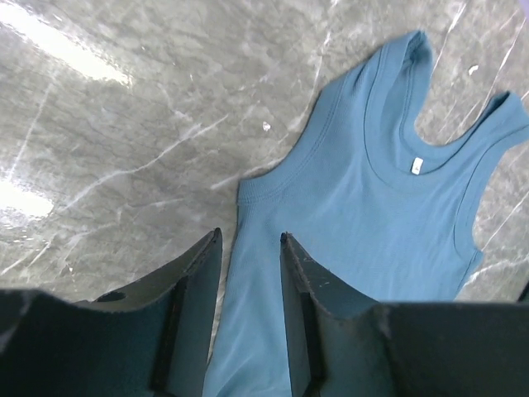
Work out how far the gripper fingertips are from the blue cloth @ x=388, y=227. About 10.1 inches
